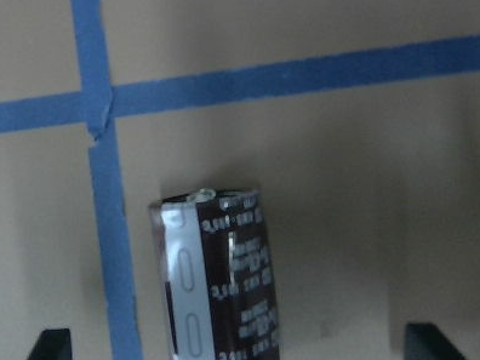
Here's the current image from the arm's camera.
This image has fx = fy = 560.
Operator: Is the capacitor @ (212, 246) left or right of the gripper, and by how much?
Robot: 0.7 centimetres to the left.
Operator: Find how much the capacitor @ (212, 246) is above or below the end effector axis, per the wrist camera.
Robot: 3.4 centimetres up.
